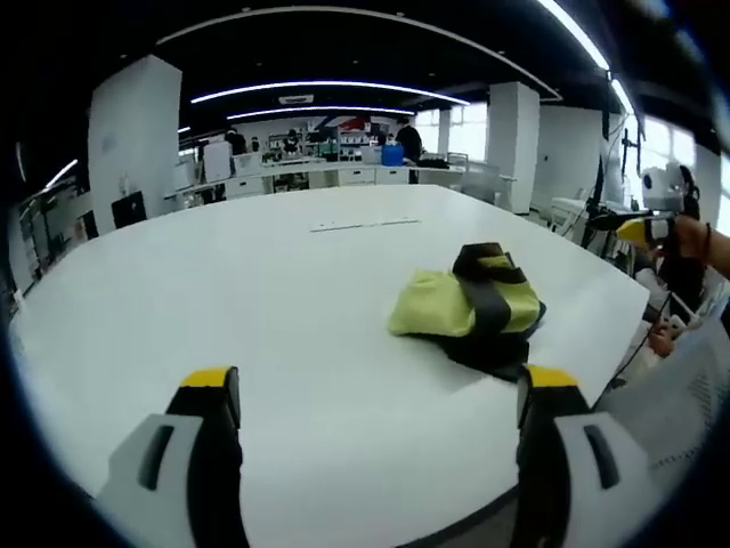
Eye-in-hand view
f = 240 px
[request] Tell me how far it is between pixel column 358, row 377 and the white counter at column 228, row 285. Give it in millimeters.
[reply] 287 millimeters
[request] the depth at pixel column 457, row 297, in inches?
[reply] 9.3 inches
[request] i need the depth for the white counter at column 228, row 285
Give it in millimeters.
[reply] 356 millimeters
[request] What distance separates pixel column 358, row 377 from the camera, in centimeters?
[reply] 21.1 centimeters
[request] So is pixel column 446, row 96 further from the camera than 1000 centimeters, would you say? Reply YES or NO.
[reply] NO
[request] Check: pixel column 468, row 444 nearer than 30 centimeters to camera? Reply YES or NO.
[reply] YES
